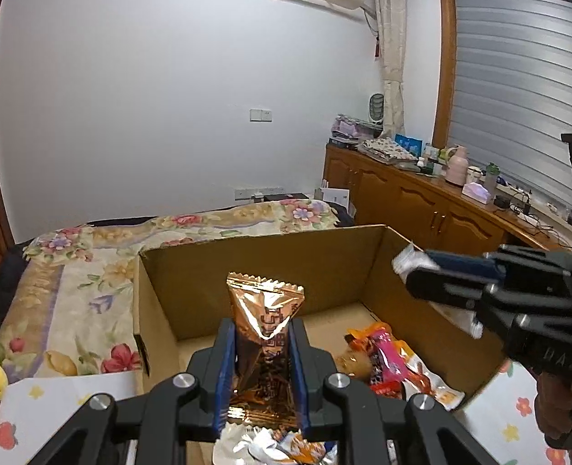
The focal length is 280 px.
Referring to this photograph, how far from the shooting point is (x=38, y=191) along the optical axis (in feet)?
4.35

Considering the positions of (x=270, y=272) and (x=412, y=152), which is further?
(x=412, y=152)

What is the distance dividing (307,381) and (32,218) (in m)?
2.20

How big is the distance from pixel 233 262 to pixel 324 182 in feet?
6.92

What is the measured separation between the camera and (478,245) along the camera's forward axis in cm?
114.3

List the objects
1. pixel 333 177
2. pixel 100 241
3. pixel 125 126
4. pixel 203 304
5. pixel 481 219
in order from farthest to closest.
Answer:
pixel 333 177 > pixel 125 126 > pixel 481 219 > pixel 100 241 > pixel 203 304

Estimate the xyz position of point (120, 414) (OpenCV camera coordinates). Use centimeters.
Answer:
(-4.8, 5.3, 5.8)

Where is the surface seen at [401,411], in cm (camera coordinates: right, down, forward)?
(3.6, 5.2, 6.6)

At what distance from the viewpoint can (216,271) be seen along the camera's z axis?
27.5 cm

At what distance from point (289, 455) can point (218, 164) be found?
1.91 metres

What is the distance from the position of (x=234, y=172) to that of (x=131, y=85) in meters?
0.97

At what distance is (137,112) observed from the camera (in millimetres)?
1478

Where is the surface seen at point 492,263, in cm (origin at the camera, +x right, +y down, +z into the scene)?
(12.3, 1.5, 13.1)

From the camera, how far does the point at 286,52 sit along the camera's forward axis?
1718 millimetres

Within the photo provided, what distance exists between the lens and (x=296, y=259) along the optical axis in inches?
12.31

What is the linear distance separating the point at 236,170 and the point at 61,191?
1.28 meters

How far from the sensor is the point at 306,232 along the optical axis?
12.00 inches

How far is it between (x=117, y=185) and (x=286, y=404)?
193.0cm

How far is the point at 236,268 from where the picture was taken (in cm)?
28.4

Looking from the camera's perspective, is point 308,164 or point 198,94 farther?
point 308,164

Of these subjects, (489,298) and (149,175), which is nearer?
(489,298)

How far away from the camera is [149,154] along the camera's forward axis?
64.60 inches

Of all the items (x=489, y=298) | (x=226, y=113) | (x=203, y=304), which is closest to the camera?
(x=489, y=298)
